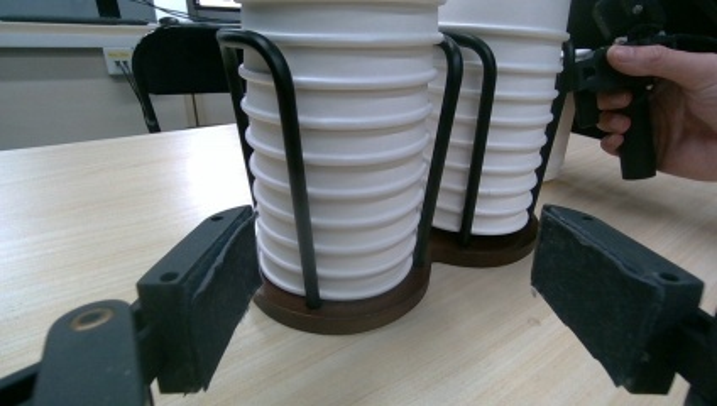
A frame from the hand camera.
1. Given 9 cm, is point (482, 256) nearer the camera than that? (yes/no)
No
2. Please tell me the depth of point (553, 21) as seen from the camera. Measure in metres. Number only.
0.18
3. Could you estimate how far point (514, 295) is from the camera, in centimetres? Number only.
20
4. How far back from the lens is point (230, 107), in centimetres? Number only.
154
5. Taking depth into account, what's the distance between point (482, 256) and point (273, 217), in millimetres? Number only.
128
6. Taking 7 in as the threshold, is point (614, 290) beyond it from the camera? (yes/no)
No
